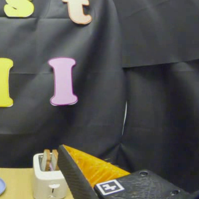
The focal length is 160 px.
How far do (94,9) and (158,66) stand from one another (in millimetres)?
680

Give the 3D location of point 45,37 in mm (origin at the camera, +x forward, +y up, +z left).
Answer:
(869, 434, 306)

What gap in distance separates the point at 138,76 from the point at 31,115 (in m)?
0.692

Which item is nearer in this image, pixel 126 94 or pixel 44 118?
pixel 44 118

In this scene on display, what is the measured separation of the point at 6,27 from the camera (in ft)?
2.407

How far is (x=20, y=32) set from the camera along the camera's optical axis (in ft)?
2.567

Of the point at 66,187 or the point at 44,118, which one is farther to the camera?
the point at 44,118

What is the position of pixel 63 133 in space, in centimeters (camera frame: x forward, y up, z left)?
(92.9, -23.4, 20.5)

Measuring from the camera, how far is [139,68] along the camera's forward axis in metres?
0.987

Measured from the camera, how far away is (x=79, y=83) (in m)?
0.962

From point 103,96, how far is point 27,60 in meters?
0.529

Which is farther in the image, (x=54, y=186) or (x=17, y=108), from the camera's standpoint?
(x=17, y=108)

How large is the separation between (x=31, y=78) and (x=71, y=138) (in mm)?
481

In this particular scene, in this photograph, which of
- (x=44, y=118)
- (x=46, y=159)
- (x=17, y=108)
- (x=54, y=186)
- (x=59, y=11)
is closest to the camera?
(x=54, y=186)

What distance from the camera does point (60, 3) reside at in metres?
0.939

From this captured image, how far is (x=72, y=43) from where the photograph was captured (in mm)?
954

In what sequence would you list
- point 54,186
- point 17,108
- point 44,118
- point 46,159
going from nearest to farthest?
point 54,186
point 46,159
point 17,108
point 44,118

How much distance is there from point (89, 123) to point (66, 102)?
0.696ft

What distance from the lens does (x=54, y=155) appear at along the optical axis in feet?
1.995

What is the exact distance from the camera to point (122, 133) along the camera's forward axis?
1068 mm

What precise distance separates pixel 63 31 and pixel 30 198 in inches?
41.58

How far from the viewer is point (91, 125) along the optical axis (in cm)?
99.9

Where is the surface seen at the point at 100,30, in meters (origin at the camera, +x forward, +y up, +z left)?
(1.034, 0.535, -0.044)
